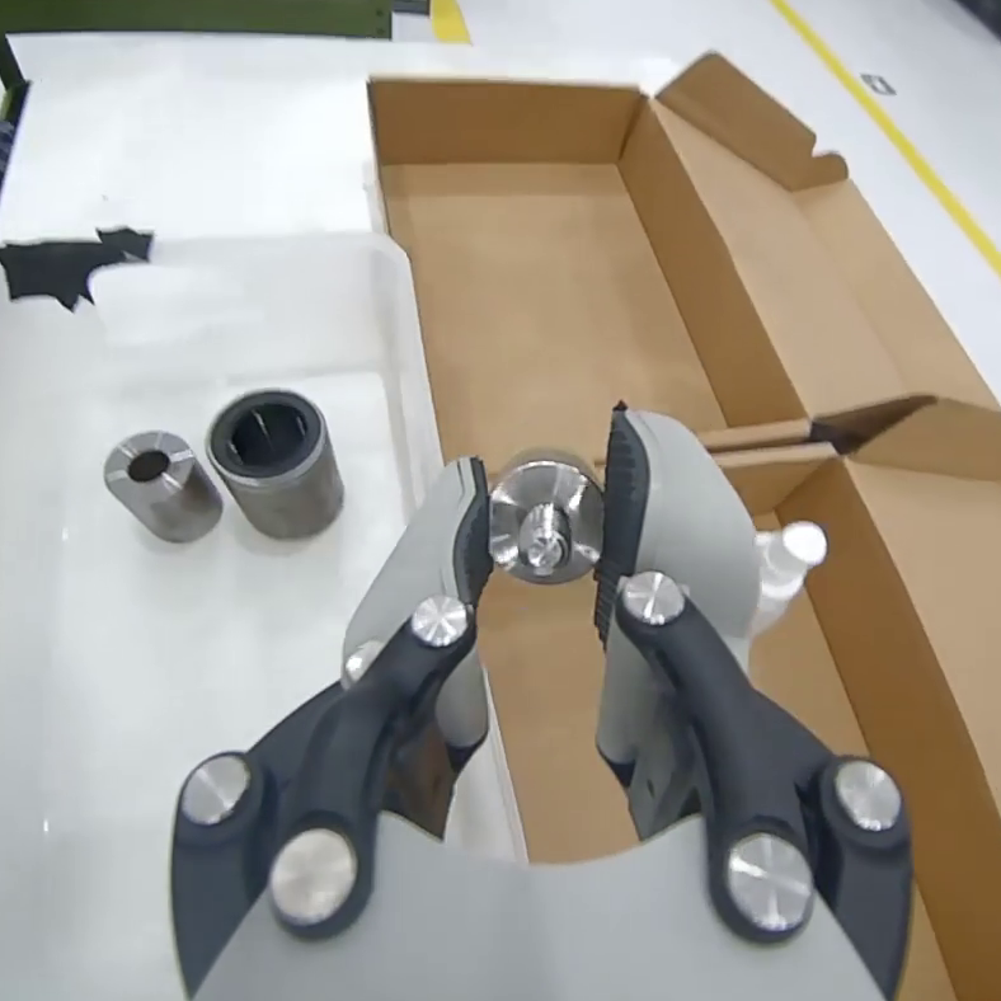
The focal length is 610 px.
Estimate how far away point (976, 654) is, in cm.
30.5
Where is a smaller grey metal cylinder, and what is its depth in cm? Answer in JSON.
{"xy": [163, 482], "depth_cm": 27.6}
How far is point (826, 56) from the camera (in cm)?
220.7
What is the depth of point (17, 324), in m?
0.281
